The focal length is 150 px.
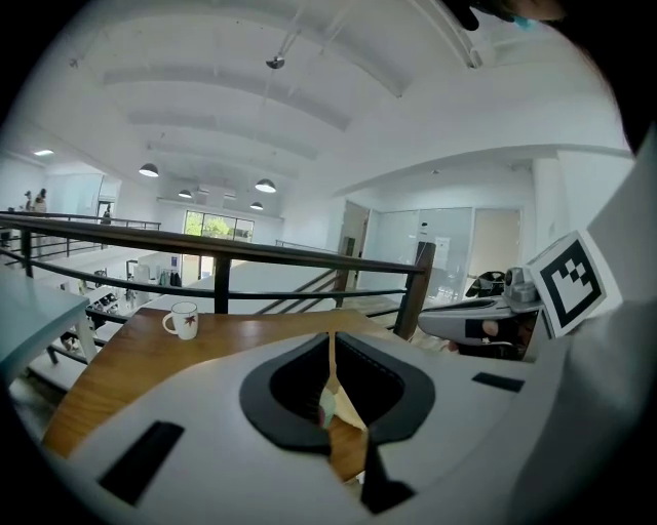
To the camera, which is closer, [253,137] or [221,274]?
[221,274]

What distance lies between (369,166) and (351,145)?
79.3 centimetres

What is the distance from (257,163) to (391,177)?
3657 mm

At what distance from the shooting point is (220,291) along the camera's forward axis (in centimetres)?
56.3

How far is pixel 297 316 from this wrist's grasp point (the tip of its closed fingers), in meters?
0.604

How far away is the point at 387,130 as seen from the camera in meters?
1.801

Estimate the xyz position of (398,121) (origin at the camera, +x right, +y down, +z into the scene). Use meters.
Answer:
(0.960, -1.930, 1.627)

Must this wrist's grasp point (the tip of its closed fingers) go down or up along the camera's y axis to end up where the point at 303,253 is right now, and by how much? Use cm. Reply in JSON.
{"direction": "up", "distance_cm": 7.9}

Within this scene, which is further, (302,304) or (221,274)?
(302,304)

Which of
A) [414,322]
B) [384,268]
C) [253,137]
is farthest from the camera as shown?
[253,137]

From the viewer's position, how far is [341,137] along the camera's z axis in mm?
2719

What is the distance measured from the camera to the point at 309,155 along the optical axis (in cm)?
345.9

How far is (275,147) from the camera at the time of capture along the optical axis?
10.154 feet

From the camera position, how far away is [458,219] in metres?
2.648

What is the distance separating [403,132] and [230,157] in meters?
4.107

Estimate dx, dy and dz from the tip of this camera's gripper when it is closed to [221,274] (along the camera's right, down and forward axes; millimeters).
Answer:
(-456, 9, 450)

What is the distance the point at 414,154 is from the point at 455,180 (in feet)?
6.629

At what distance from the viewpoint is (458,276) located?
103.67 inches

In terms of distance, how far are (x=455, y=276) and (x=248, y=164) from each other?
5.748 metres

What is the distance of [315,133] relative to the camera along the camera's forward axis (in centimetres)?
275.5

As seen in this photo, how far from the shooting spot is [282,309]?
2087 millimetres

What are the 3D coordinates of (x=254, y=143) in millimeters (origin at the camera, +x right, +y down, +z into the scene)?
(-1761, -2702, 2878)

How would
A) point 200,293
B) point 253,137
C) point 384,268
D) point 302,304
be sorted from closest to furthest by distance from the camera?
point 200,293, point 384,268, point 302,304, point 253,137

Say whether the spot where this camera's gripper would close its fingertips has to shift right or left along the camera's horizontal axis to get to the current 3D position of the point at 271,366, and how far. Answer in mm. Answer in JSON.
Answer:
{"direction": "left", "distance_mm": 36}

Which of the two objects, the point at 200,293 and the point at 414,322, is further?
the point at 414,322

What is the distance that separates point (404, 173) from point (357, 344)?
2285 mm

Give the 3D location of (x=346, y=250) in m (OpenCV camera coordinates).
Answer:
(0.271, -0.141, 2.539)
